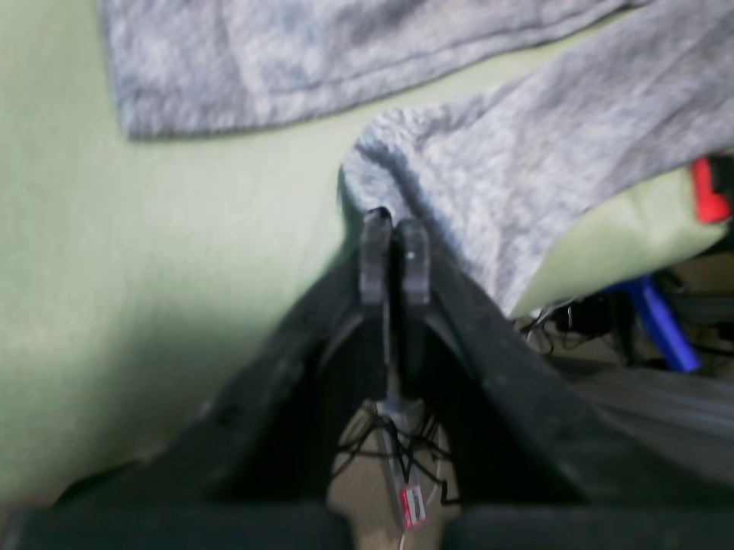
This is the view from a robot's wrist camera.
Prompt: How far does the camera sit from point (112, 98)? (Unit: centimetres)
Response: About 11 centimetres

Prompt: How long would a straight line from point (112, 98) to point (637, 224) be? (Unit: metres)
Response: About 0.19 metres

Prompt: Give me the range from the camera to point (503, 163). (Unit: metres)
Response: About 0.15 metres

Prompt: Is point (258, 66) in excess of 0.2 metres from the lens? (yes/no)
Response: No

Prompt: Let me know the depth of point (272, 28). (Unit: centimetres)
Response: About 12 centimetres

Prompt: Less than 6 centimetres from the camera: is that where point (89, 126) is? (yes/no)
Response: No

